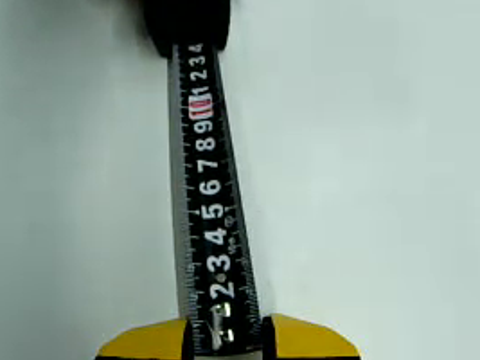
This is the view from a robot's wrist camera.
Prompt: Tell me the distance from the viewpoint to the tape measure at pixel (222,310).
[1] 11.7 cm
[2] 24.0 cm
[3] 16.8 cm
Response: 1

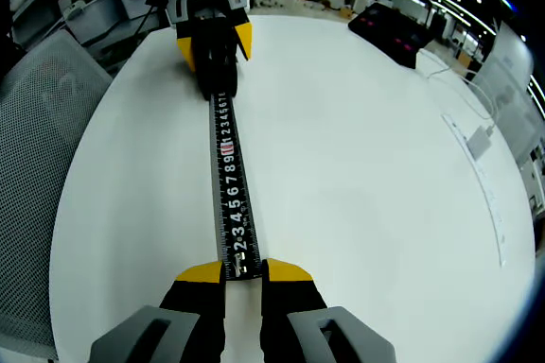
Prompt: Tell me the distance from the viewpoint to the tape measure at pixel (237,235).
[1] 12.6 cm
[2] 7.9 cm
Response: 1

